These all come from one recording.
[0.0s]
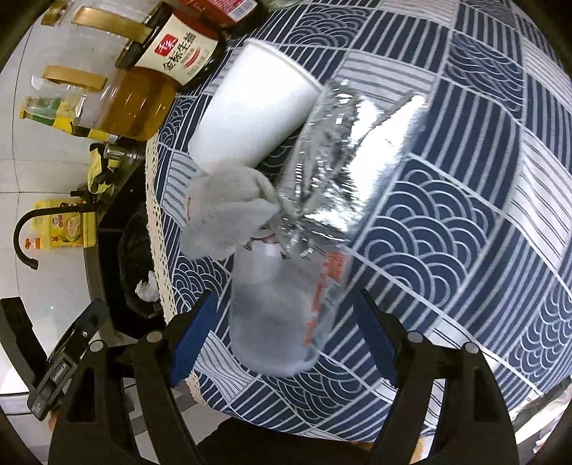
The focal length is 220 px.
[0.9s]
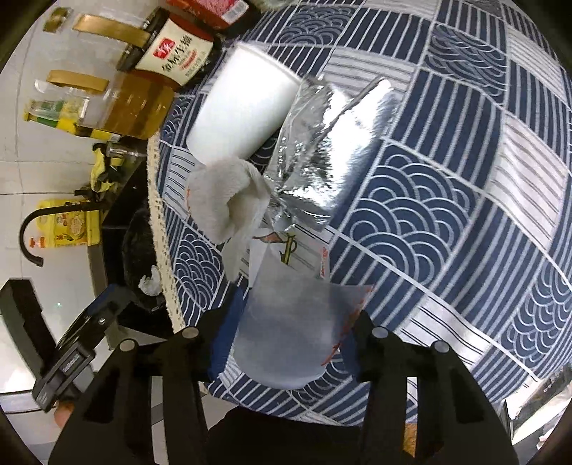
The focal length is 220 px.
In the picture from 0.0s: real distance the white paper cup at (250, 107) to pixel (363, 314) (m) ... 0.125
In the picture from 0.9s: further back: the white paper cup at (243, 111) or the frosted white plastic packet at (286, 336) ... white paper cup
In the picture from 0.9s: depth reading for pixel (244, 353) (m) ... 0.100
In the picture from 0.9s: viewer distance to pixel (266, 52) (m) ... 0.168
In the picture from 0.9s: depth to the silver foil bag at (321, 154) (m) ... 0.102
